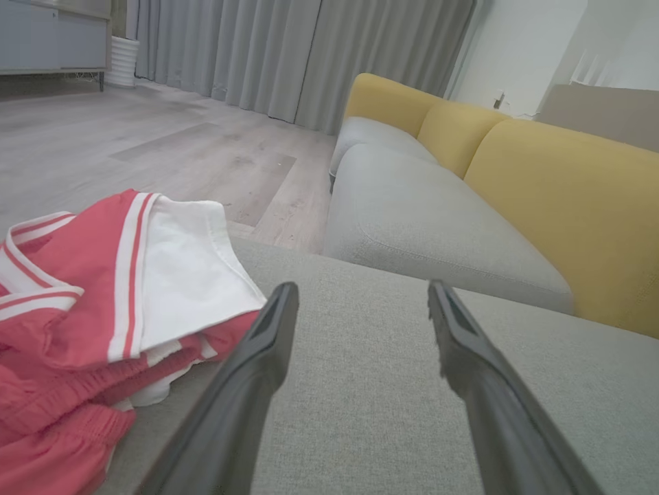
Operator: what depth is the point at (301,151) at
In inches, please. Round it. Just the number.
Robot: 104
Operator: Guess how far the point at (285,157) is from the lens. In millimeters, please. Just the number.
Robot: 2357
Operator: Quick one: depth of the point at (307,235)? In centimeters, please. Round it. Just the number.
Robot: 138
